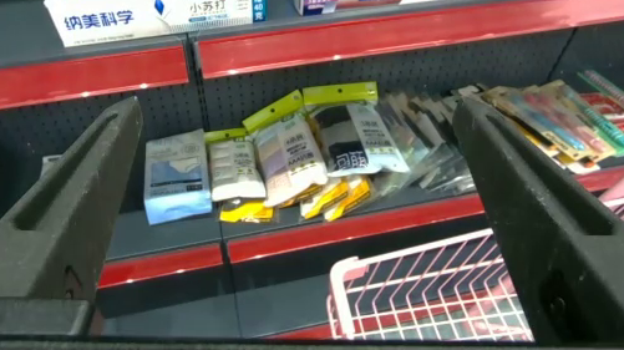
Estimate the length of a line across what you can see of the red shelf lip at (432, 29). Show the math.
Physical span ≈ 3.8 cm
Edges: (430, 12), (435, 45)
Span in pixels = sqrt((435 - 430)^2 + (45 - 12)^2) = 33 px
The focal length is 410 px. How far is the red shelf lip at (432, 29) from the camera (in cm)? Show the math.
Depth = focal length * physical span / span in pixels = 410 * 3.8 / 33 = 47.2 cm
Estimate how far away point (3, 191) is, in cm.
80.6
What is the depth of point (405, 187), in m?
0.76
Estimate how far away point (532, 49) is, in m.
0.93
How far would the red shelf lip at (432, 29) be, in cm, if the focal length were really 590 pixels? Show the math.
Depth = focal length * physical span / span in pixels = 590 * 3.8 / 33 = 67.9 cm
